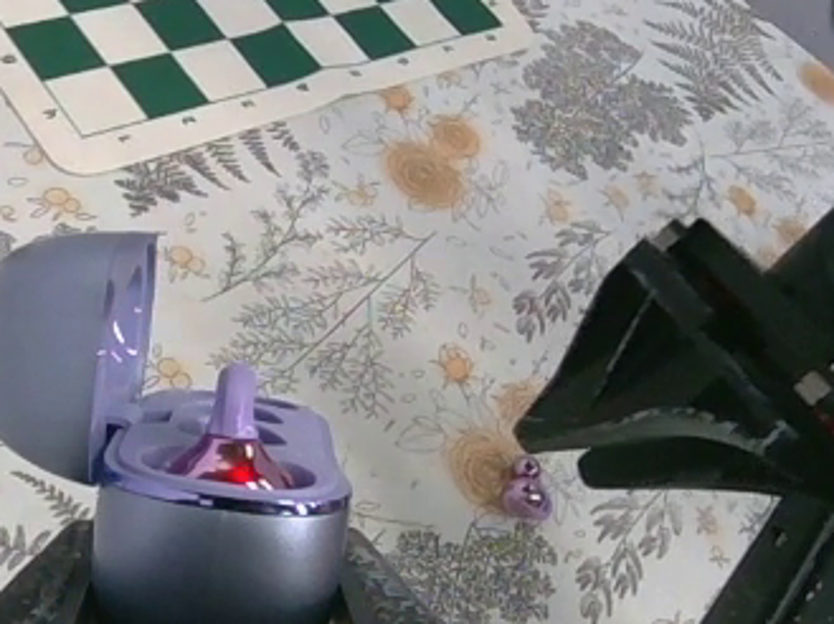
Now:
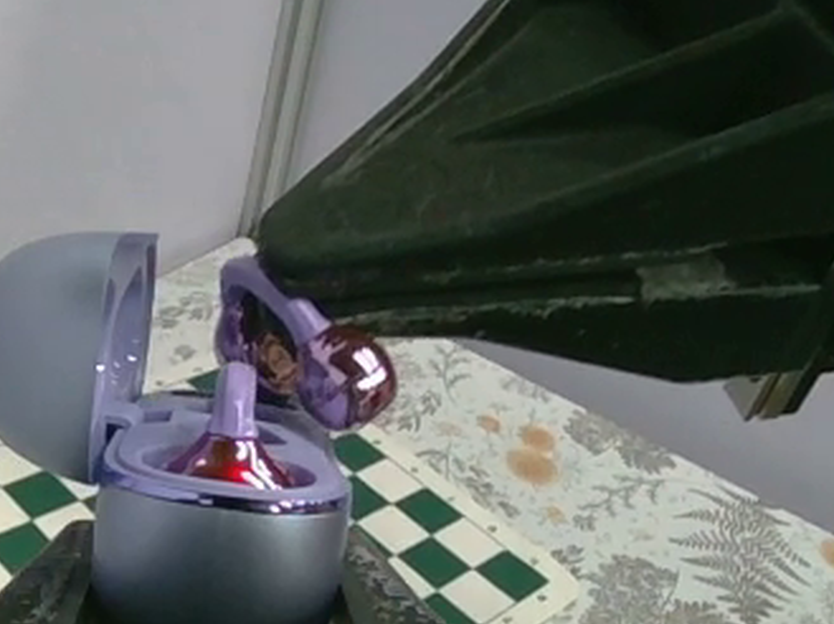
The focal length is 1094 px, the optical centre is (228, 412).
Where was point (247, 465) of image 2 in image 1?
moved
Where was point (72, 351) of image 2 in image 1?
moved
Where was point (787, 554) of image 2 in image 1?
[762, 63]
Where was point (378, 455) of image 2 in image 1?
out of view
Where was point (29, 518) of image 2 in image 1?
out of view
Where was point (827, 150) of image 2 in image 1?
moved
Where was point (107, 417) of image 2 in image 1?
moved
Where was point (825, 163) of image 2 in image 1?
moved
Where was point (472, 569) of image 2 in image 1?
out of view
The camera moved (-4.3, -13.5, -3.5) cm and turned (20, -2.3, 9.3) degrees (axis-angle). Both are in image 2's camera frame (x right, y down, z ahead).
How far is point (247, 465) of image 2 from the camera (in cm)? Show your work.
In image 1: it moved, so can't triangulate
Depth by eye ≈ 11.1 cm
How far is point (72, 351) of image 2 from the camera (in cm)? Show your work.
In image 1: it moved, so can't triangulate
Depth by eye ≈ 10.8 cm
